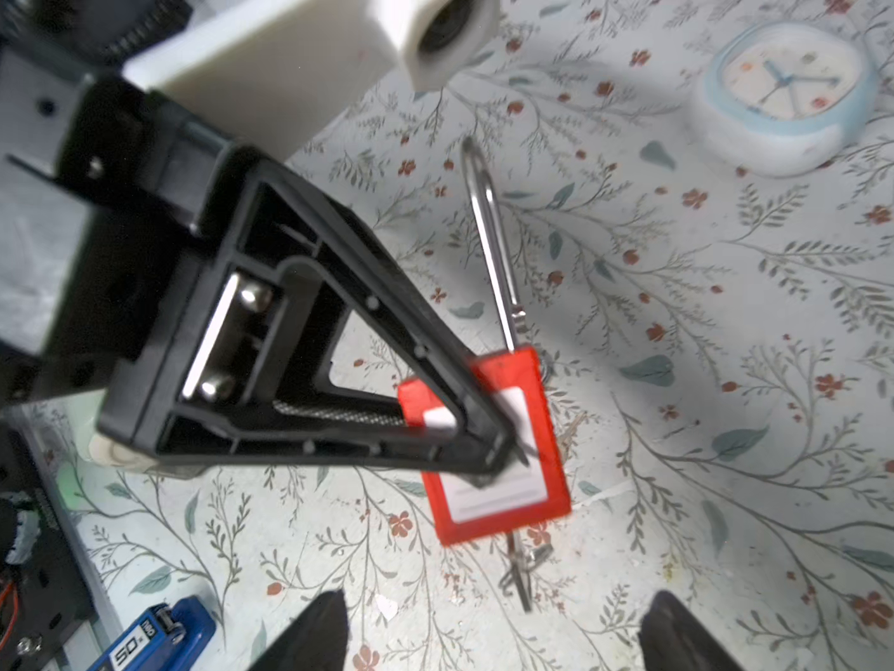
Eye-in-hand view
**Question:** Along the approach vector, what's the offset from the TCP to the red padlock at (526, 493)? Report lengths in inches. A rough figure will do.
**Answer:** 1 in along the approach axis.

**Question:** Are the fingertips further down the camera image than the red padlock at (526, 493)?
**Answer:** Yes.

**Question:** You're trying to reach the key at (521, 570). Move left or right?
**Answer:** It's right for the key at (521, 570).

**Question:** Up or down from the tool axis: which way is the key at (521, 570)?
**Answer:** Move the gripper down.

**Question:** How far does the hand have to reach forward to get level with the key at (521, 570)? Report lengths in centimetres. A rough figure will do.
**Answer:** The key at (521, 570) is 11 cm ahead.

